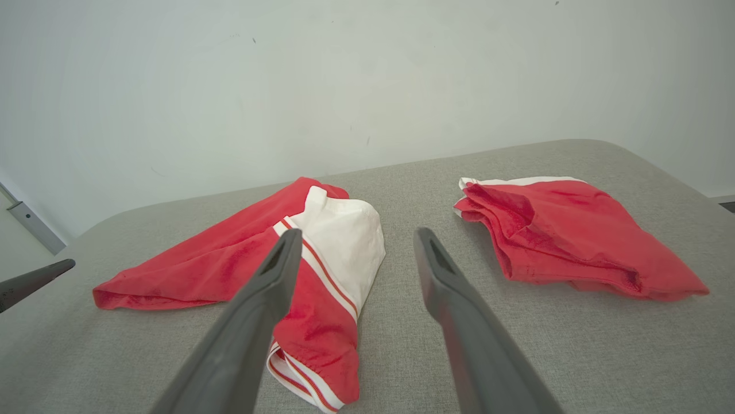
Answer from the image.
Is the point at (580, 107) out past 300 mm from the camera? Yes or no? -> Yes
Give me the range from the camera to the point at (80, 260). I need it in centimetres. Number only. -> 43.2
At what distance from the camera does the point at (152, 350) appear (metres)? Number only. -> 0.263
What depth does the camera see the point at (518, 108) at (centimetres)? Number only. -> 57.6
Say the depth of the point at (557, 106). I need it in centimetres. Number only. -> 56.8
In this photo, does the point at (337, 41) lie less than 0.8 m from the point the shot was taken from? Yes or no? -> Yes
